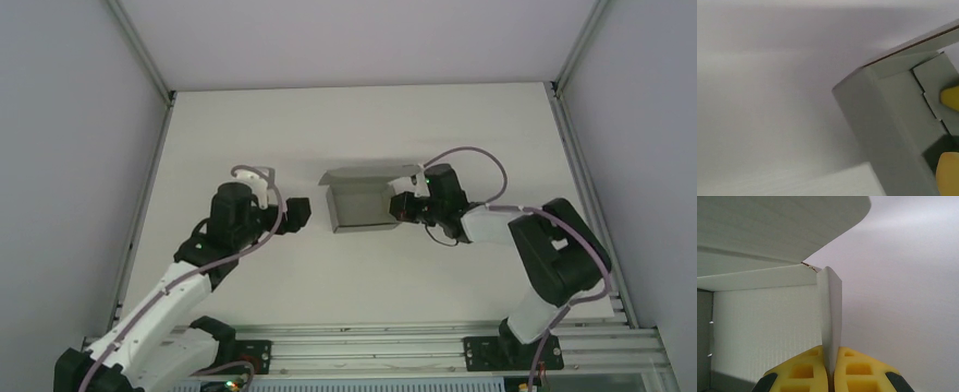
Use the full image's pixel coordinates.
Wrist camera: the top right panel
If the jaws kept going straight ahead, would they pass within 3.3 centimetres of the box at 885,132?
no
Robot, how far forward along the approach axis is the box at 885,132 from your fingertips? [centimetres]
~8.3 centimetres
